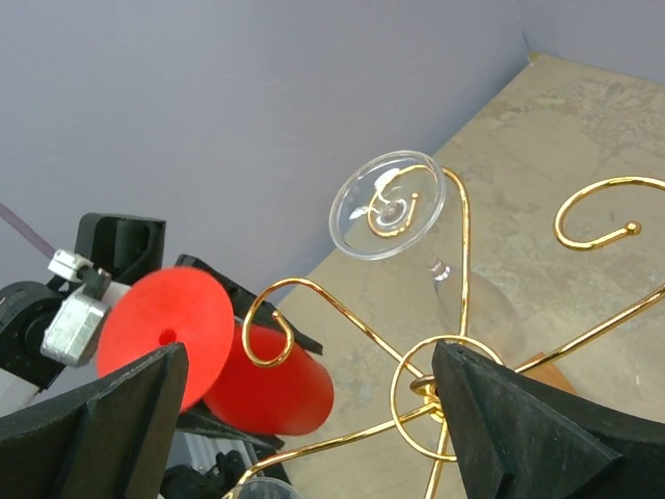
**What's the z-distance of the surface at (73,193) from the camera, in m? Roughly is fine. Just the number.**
0.54

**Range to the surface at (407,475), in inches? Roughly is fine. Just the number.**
20

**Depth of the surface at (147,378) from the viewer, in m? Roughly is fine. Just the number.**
0.11

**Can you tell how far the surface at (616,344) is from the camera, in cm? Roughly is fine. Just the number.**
47

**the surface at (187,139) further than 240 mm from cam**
Yes

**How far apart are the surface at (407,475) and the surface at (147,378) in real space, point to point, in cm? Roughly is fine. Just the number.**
47

